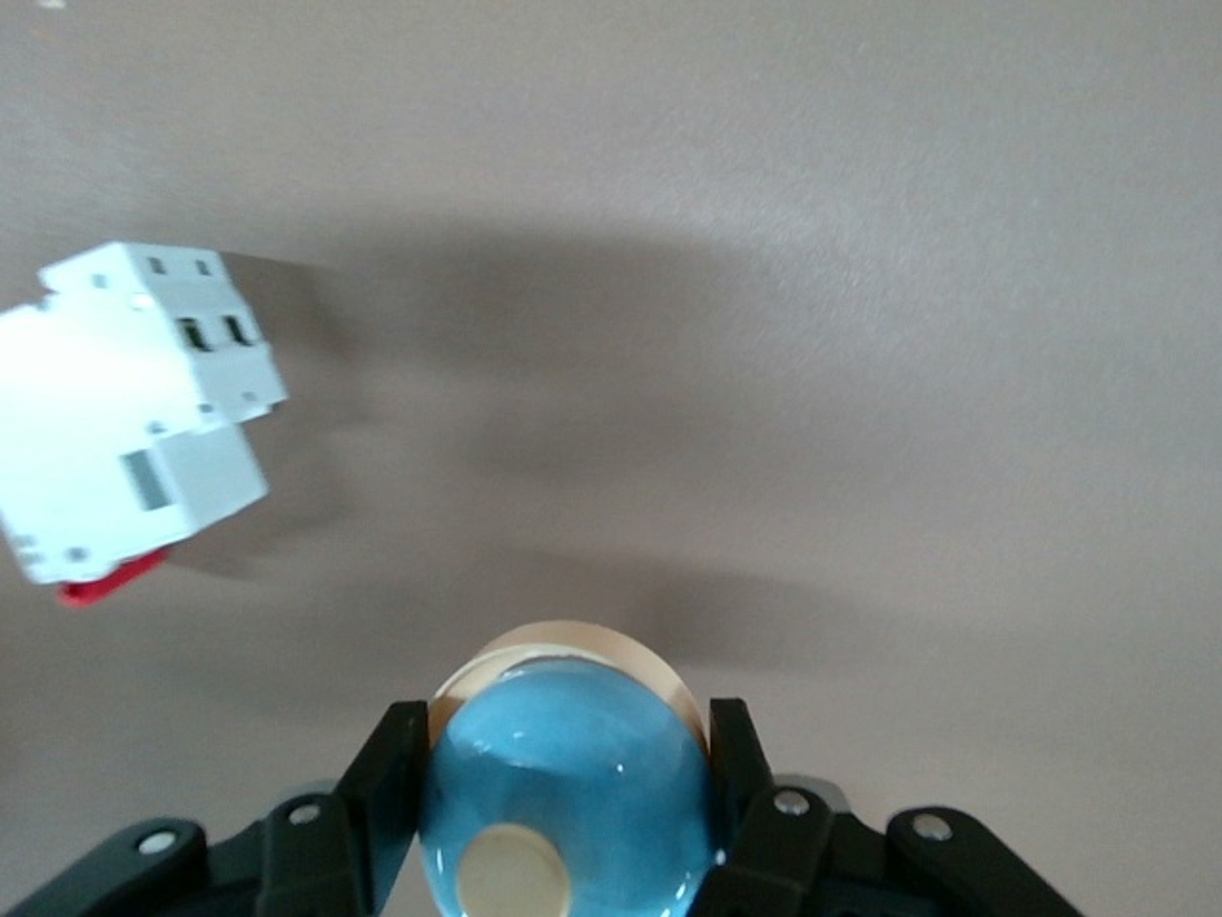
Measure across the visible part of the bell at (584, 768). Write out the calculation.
Actual size ≈ 5.2 cm
Opposite edges: (426, 768), (709, 768)
Size in pixels = 709 - 426 = 283 px
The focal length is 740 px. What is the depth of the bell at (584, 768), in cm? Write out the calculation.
Distance = focal length * actual size / size in pixels = 740 * 5.2 / 283 = 13.6 cm
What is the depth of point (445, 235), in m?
0.19
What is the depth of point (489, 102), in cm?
17.7
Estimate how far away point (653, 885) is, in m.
0.13
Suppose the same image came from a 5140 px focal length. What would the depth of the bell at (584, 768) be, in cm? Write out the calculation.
Distance = focal length * actual size / size in pixels = 5140 * 5.2 / 283 = 94.4 cm
